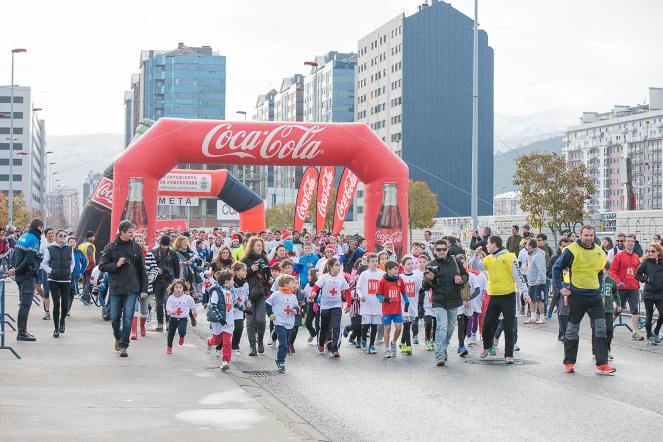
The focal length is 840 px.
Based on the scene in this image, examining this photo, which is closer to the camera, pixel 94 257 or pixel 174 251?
pixel 174 251

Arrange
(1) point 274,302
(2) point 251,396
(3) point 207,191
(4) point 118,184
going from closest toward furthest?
1. (2) point 251,396
2. (1) point 274,302
3. (4) point 118,184
4. (3) point 207,191

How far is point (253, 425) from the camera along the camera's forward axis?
7078 millimetres

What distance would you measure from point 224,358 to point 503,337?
19.4ft

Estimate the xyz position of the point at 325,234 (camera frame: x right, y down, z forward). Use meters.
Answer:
(-0.21, 0.44, 27.36)

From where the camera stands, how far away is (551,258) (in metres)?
16.7

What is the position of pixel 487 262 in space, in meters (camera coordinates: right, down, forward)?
(2.14, 0.58, 11.52)

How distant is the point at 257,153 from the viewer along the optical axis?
2448cm

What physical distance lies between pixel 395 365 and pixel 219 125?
565 inches

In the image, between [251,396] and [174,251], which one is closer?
[251,396]

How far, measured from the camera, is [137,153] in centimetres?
2350

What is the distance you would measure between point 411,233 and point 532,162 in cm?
3679

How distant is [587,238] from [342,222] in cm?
2096

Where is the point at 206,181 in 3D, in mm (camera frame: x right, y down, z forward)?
(-5633, -1787, 38031)

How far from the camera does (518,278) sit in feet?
38.5

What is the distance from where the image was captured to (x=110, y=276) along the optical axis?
11.3 m

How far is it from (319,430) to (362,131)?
60.2ft

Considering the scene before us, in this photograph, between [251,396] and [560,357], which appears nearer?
[251,396]

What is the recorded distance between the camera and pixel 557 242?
113ft

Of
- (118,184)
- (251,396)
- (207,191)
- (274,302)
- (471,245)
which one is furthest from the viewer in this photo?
(207,191)

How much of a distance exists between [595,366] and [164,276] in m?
7.24

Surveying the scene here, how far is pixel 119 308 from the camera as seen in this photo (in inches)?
448

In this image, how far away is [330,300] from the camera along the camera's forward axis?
12.3m
